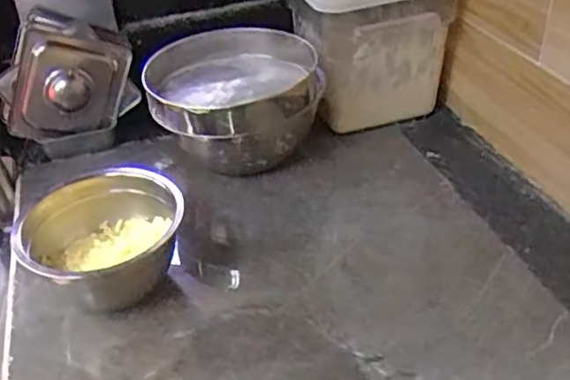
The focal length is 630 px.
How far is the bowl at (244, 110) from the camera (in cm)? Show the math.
Edge pixels: (142, 85), (325, 85)
Real size: about 27.7 cm
Apparent size = 325 - 142 = 183 px
Distance = focal length * real size / apparent size = 630 * 27.7 / 183 = 95.4 cm
